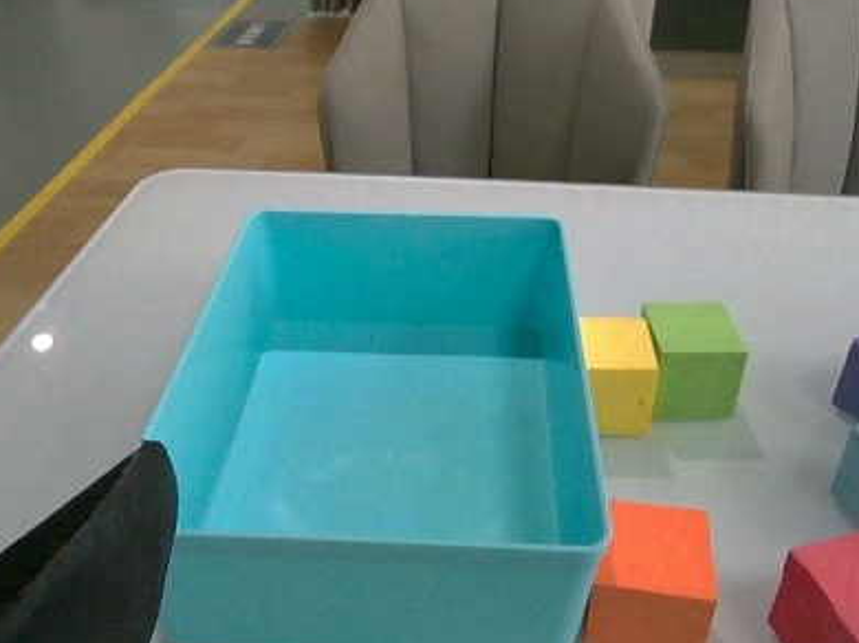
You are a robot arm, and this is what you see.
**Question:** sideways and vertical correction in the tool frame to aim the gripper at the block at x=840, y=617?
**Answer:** right: 18.0 cm, down: 26.8 cm

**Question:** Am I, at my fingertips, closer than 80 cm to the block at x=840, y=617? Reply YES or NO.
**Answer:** YES

